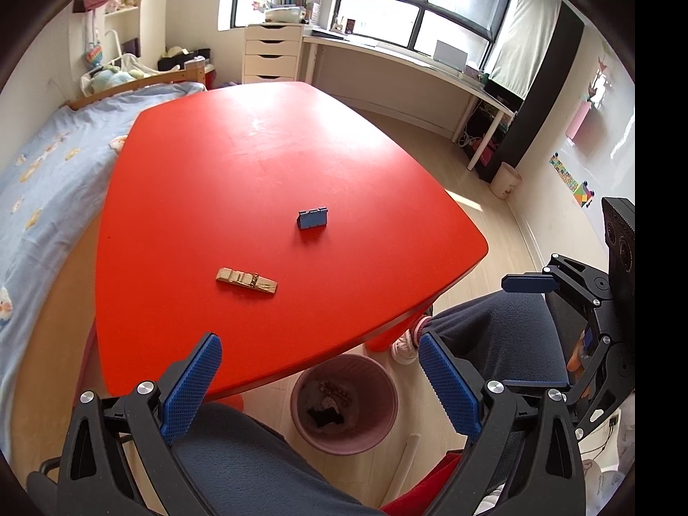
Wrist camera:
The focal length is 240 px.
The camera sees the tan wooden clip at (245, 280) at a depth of 8.5in.
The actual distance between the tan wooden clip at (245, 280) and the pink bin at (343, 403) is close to 19.6in.
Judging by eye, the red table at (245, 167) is 12.5in from the camera.
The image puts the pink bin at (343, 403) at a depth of 22.2in.
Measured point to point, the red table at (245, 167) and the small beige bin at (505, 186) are 69.2in apart.
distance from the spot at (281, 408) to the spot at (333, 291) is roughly 19.3in
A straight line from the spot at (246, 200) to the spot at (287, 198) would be 2.0in long.
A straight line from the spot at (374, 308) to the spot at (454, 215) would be 8.7in long.
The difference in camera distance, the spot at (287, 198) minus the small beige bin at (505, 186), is -39.0in.
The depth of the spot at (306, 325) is 8.2in.
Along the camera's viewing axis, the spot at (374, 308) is 8.9in out.
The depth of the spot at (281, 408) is 22.1in.
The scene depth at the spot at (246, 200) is 11.0in.
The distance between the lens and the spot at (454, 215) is 13.0in.
